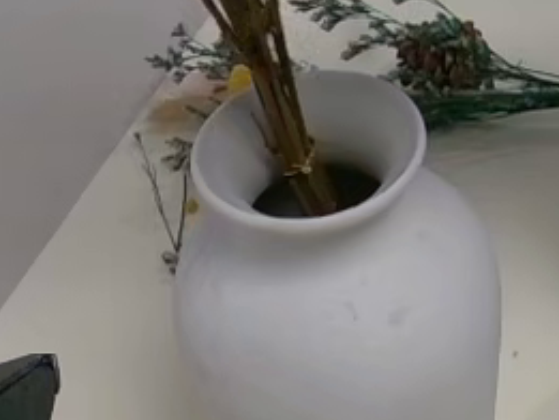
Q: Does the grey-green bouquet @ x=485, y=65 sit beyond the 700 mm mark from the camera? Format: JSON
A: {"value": false}
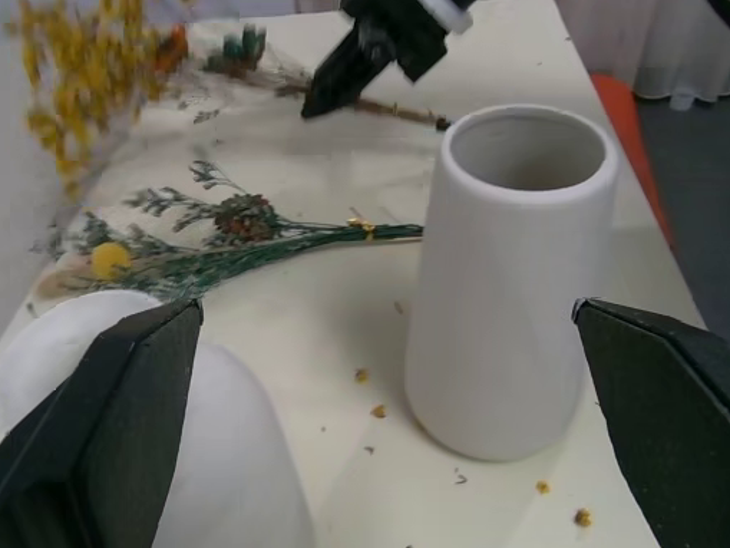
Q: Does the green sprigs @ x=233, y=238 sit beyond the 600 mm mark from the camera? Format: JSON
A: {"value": false}
